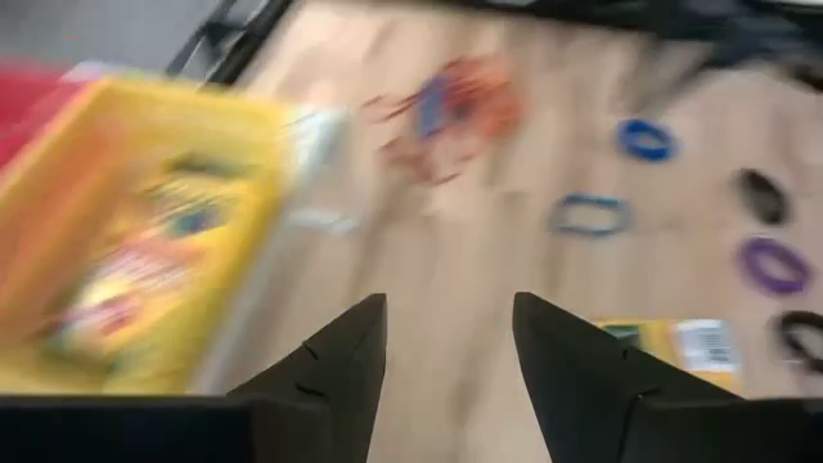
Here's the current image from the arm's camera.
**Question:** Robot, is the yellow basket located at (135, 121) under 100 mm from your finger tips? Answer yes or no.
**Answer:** no

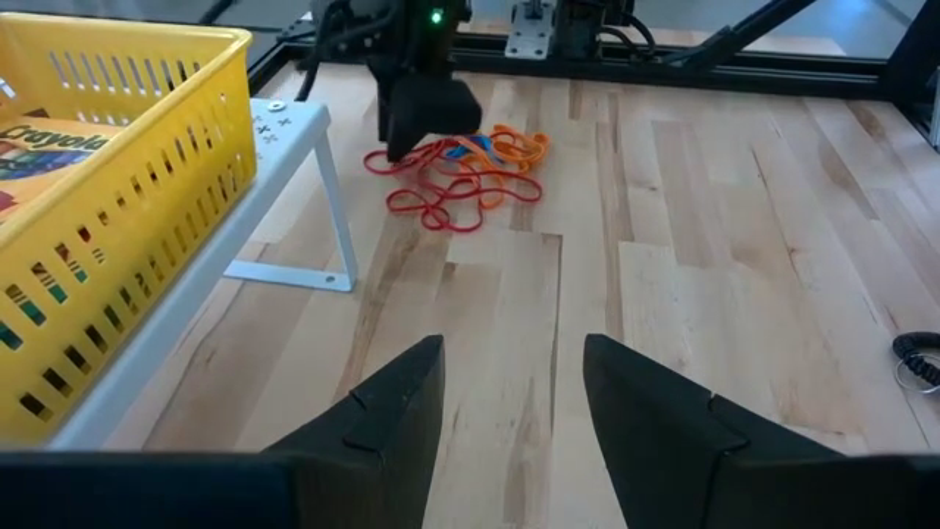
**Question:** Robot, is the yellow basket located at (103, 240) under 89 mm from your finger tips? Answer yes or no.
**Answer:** no

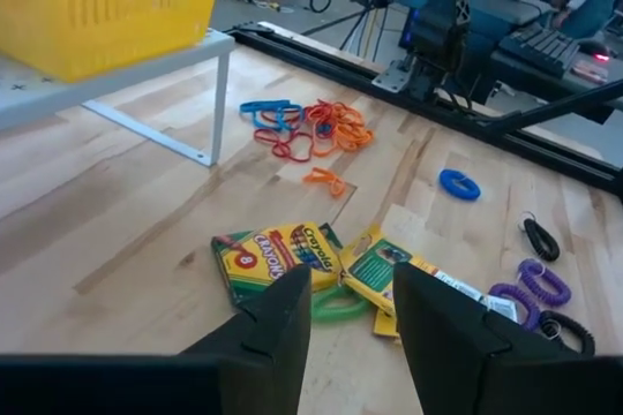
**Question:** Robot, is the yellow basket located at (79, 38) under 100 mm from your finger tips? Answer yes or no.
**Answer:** no

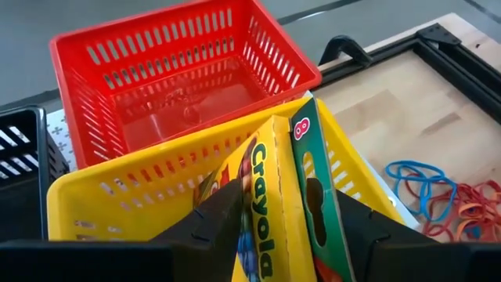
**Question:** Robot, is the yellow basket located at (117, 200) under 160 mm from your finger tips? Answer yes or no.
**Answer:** yes

